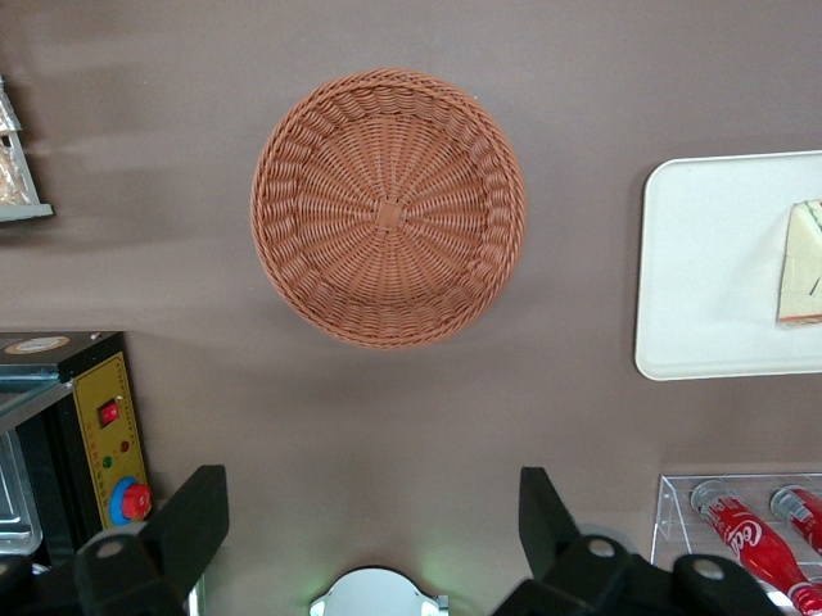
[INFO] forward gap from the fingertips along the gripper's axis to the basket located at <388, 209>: 42.5cm
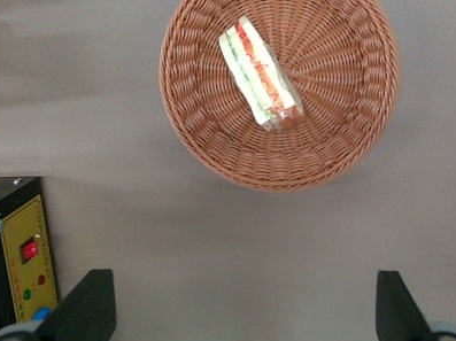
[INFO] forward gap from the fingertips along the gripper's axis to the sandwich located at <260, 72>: 35.7cm
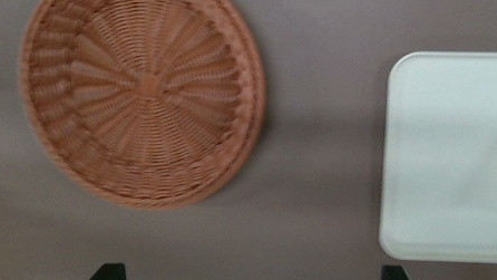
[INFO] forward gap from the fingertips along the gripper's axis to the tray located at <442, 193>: 37.3cm
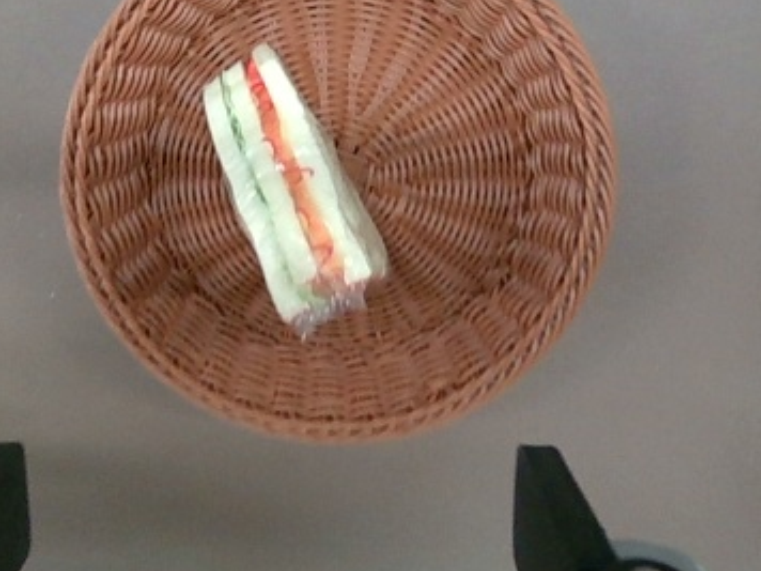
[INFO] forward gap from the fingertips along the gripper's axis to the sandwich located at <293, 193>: 23.8cm
